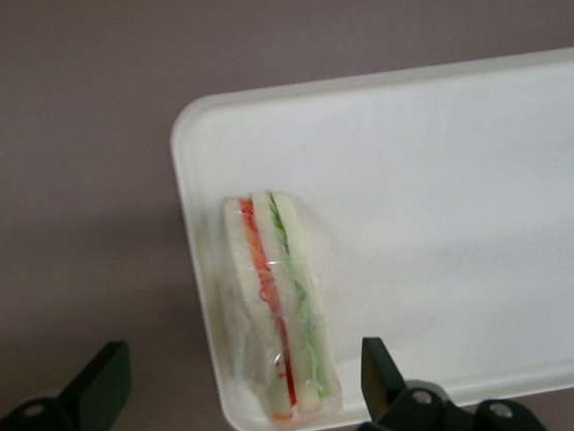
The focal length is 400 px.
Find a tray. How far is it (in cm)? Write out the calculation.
Position in the image: (461, 216)
Opposite edges: (395, 72), (436, 380)
Size in pixels = √((436 − 395)² + (380 − 72)²) = 311 px
Actual size ≈ 24.8 cm
Distance from the camera = focal length × actual size / size in pixels = 400 × 24.8 / 311 = 31.9 cm
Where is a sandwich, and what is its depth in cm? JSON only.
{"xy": [275, 308], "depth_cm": 24.7}
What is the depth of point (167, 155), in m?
0.290
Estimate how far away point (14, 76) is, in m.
0.277
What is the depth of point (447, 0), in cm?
28.4
